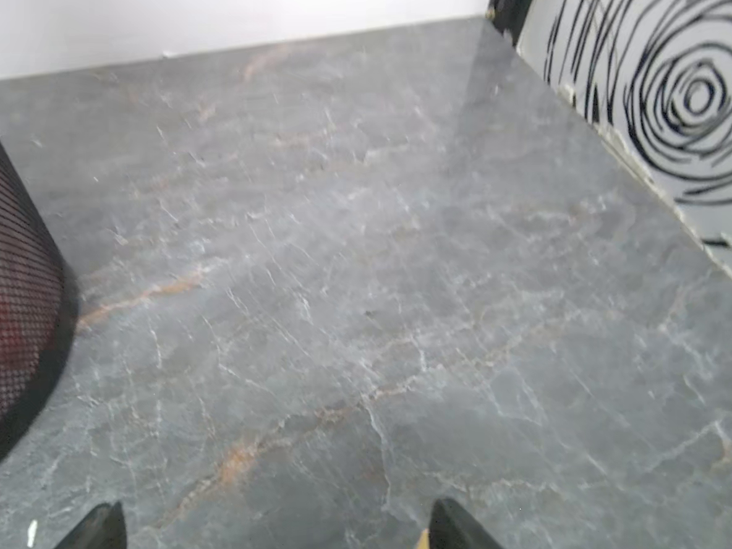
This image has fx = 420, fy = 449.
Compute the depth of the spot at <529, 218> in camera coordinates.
0.273 m from the camera.
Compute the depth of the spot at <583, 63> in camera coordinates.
0.415 m from the camera.
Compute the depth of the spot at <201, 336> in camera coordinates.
0.201 m from the camera.
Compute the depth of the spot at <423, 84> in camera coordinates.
0.361 m from the camera.
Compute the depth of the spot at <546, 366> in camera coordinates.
0.213 m from the camera.
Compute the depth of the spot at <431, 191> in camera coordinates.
0.282 m from the camera.
